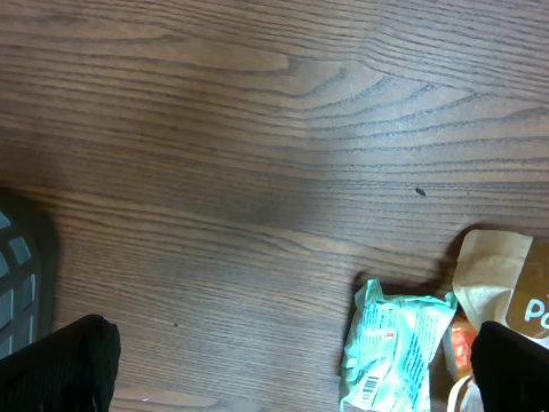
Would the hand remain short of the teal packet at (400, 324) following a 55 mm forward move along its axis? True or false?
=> True.
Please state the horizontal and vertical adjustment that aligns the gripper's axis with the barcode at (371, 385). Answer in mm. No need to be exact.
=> 62 right, then 177 down
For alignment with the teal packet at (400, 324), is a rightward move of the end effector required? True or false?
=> True.
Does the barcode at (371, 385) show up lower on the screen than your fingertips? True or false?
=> True.
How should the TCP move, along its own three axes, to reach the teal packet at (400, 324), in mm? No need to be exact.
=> 79 right, then 120 down, then 131 forward
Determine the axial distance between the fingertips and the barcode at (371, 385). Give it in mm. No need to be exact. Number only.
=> 126
